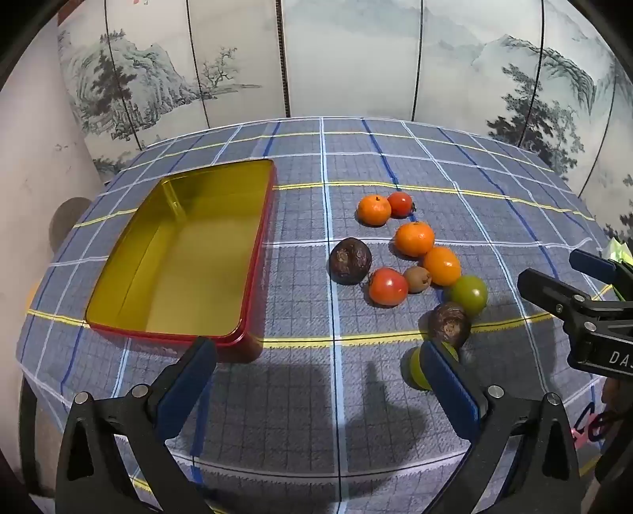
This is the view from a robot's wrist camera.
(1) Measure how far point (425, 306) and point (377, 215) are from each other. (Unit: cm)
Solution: 11.1 centimetres
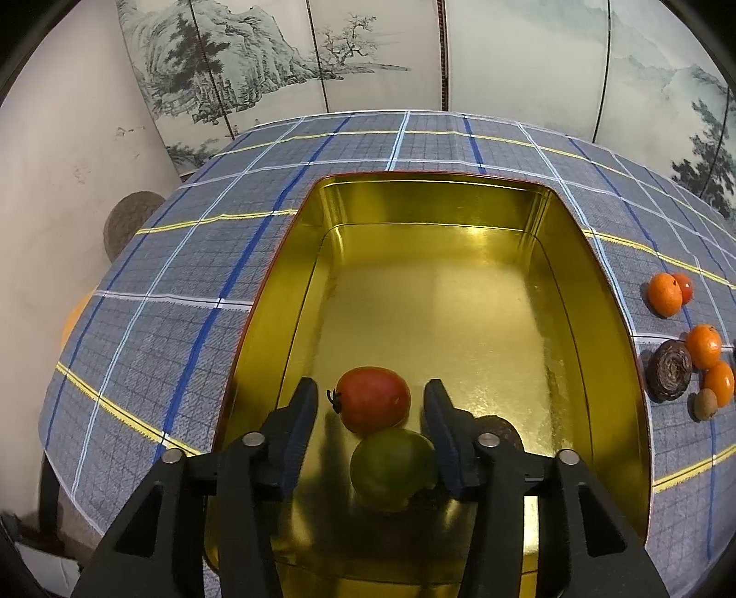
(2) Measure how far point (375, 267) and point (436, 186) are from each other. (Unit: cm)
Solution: 7.4 centimetres
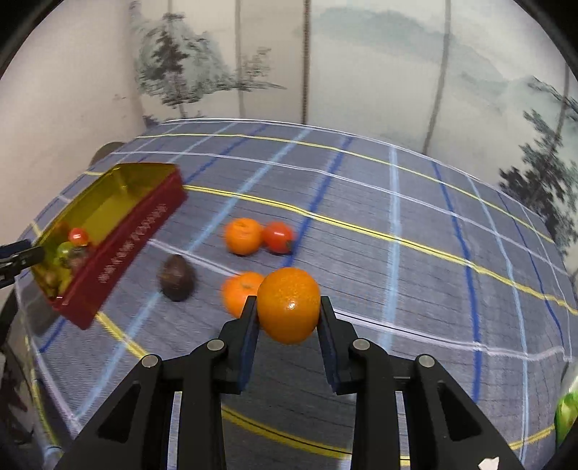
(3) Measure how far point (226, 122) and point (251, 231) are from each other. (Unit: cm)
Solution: 49.4 centimetres
